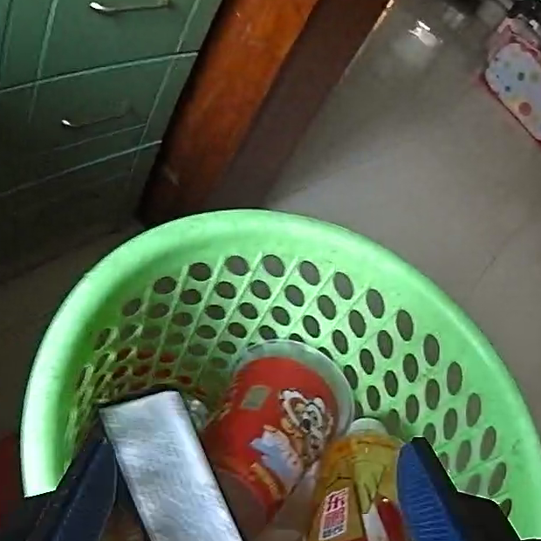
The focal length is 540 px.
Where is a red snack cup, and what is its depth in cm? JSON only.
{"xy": [288, 401], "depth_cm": 31.3}
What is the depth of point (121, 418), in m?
0.26
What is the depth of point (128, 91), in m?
0.83
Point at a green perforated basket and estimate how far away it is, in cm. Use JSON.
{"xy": [172, 307], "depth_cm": 29.4}
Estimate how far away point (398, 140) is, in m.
2.16
